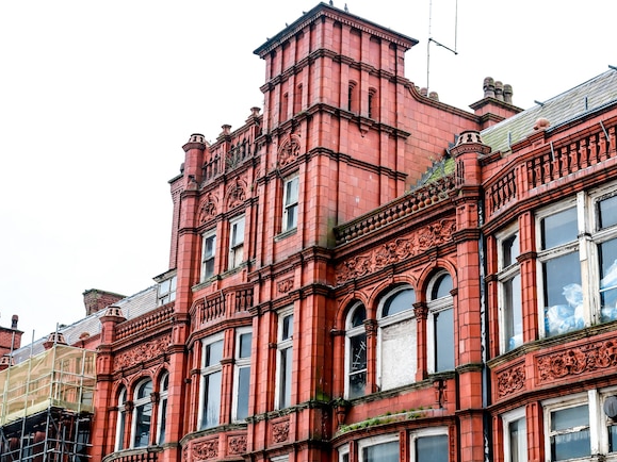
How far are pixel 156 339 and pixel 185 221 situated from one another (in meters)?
4.29

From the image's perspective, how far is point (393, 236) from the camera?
28745 mm

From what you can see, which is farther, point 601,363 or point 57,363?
point 57,363

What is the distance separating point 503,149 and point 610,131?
25.7 ft

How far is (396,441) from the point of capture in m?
26.5

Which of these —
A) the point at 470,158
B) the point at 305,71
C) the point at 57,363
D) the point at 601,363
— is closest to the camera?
the point at 601,363

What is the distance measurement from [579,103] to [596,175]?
742 cm

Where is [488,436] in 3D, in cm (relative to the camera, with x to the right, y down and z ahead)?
(389, 445, 2402)

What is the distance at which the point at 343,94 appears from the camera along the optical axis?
32.9 metres

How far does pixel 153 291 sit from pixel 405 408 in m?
22.9

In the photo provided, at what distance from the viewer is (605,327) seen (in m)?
21.0

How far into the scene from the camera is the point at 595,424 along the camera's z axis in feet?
67.9

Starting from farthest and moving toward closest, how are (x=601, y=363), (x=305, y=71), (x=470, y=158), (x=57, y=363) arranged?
1. (x=57, y=363)
2. (x=305, y=71)
3. (x=470, y=158)
4. (x=601, y=363)

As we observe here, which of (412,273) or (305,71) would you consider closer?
(412,273)

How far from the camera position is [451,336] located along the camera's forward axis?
1047 inches

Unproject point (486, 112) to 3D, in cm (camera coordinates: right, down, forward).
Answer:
(598, -399, 3742)

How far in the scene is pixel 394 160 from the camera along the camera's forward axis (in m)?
33.5

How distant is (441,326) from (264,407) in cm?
608

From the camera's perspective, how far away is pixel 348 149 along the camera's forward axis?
32.5 meters

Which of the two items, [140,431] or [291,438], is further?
[140,431]

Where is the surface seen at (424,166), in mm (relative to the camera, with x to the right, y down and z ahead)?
(3589, -1992, 34398)

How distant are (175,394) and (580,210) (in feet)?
55.8

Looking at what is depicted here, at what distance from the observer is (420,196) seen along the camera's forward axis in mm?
28321
